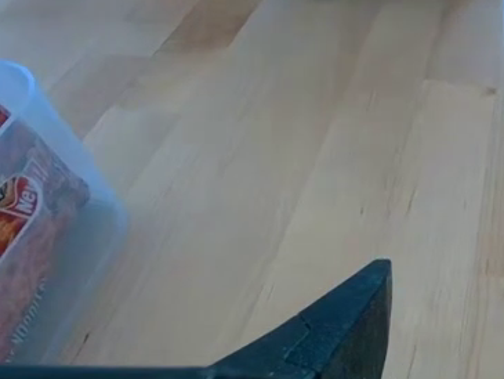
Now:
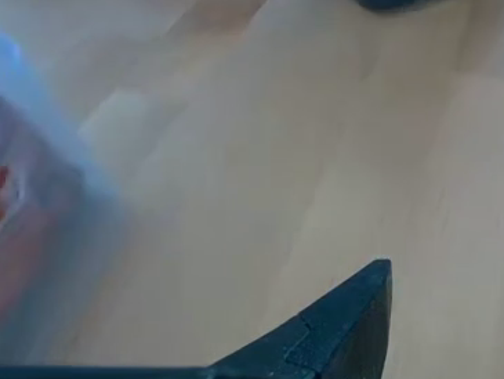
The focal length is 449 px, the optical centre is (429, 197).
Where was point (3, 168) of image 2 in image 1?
[21, 179]
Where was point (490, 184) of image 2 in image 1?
[459, 182]
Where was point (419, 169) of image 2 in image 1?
[394, 171]
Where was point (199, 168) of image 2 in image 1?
[193, 176]
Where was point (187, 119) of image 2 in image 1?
[180, 132]
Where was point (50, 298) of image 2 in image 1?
[63, 297]
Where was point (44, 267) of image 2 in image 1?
[57, 270]
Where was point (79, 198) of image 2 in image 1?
[84, 207]
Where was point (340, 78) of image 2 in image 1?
[321, 89]
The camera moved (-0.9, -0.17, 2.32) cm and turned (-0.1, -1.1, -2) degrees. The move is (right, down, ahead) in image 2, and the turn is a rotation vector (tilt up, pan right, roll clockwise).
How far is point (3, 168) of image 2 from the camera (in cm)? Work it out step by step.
In image 1: (21, 179)
Lens distortion: too large to triangulate
Estimated depth ~ 14.9 cm
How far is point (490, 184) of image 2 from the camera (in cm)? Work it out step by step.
In image 1: (459, 182)
Lens distortion: small
Without the rotation = (459, 182) rotated by (0.1, 1.1, 2) degrees = (468, 182)
Parallax in x = 468 - 490 = -22 px
Pixels from centre = 468 - 429 = 39 px
Depth = (focal length * move right - pixels from centre * move ahead) / parallax = (449 * (-0.9) - 39 * 2.32) / (-22) = (-404.1 - 90.48) / (-22) = -494.58 / (-22) = 22.5 cm
